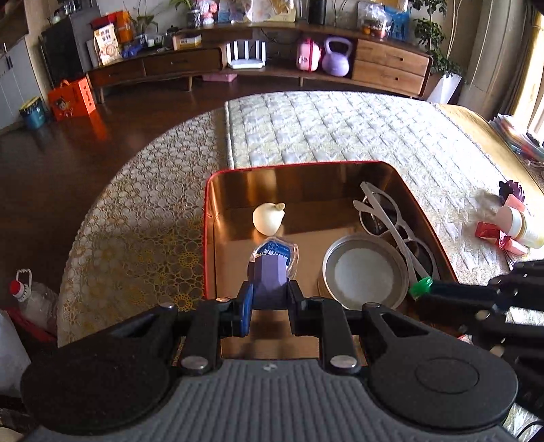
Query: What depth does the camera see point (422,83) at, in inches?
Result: Approx. 50 inches.
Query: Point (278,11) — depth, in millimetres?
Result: Approx. 1233 millimetres.
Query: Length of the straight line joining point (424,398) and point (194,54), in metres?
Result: Approx. 1.81 metres.
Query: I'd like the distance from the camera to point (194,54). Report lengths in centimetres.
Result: Approx. 133 centimetres.
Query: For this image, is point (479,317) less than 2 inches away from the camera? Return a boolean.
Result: False
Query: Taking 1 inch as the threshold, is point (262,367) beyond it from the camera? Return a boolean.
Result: True
